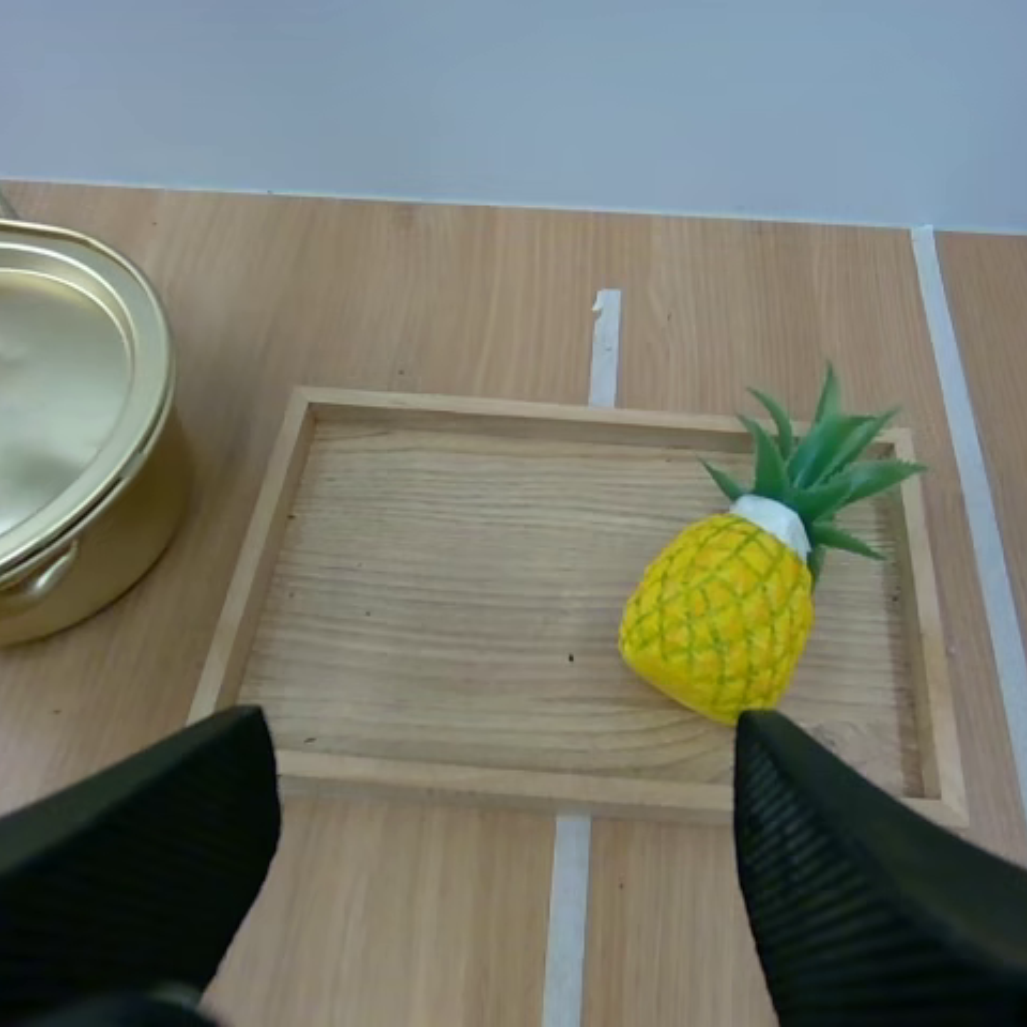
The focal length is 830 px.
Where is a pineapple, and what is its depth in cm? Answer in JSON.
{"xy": [717, 610], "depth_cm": 25.7}
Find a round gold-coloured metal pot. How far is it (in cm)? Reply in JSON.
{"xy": [48, 461], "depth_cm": 27.4}
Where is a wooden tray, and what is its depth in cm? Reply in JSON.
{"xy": [448, 550], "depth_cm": 33.0}
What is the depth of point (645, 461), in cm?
35.2
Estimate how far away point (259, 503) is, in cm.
32.4
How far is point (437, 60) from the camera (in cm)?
37.5
